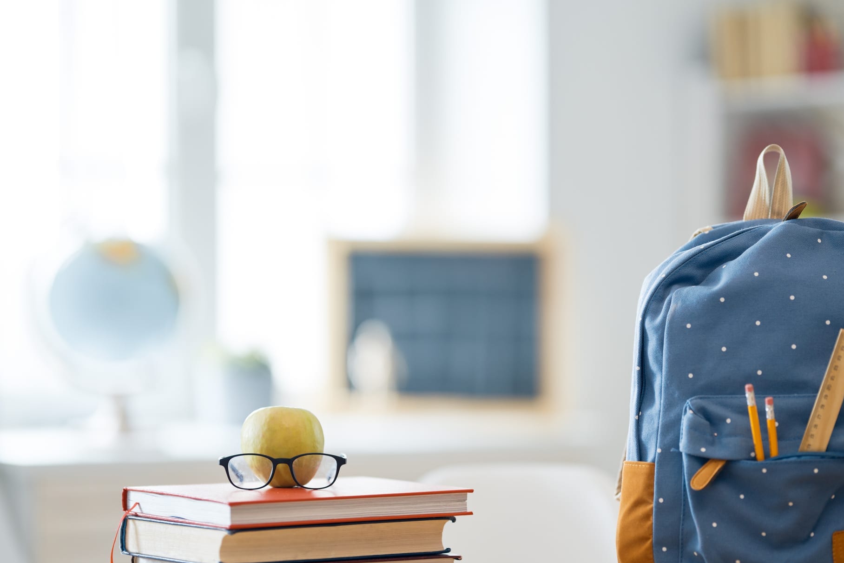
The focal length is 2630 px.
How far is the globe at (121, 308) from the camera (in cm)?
483.5
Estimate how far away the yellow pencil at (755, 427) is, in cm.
263.0
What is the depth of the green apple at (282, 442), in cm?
270.2
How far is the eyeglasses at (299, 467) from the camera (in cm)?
271.2
